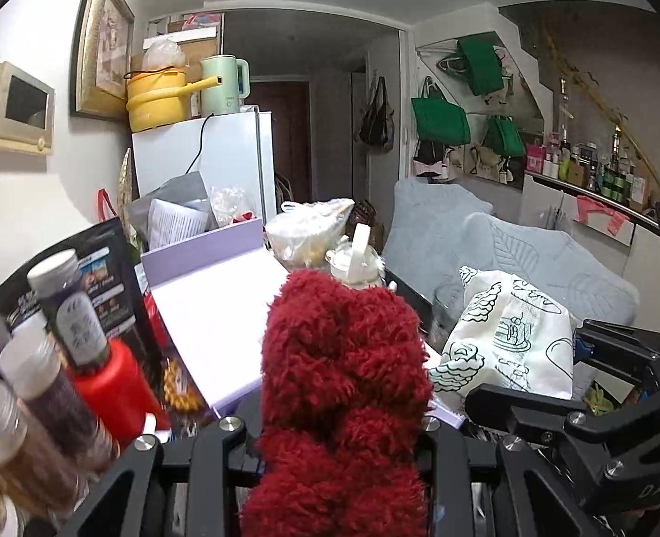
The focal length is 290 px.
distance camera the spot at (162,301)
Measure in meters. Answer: about 0.377 m
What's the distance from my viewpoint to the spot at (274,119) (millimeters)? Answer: about 3439 mm
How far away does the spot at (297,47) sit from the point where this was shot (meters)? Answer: about 2.230 m
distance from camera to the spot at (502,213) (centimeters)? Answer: about 201.3 cm
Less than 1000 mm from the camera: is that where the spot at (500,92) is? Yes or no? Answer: no
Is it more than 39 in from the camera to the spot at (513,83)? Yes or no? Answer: yes
